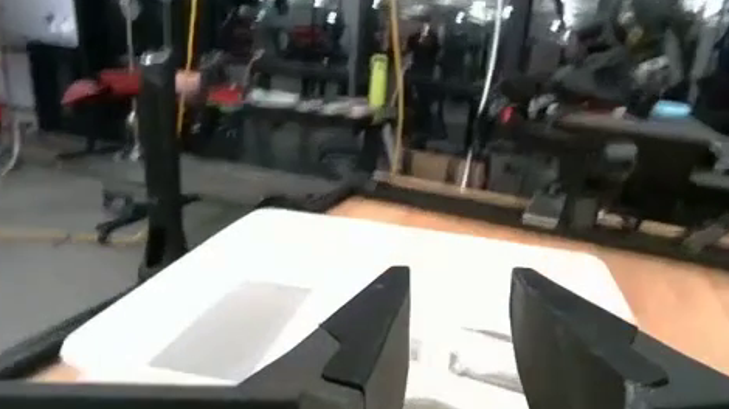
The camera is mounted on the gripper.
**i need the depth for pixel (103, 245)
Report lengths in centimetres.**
I'd say 249.9 centimetres.

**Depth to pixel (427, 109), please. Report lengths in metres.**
Approximately 3.423 metres.

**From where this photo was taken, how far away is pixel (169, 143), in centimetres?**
212.6 centimetres or so.

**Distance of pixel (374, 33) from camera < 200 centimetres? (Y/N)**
N.

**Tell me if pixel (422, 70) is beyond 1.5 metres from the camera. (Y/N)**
Y.

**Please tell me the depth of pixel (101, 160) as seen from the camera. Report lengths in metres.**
Approximately 3.821 metres.

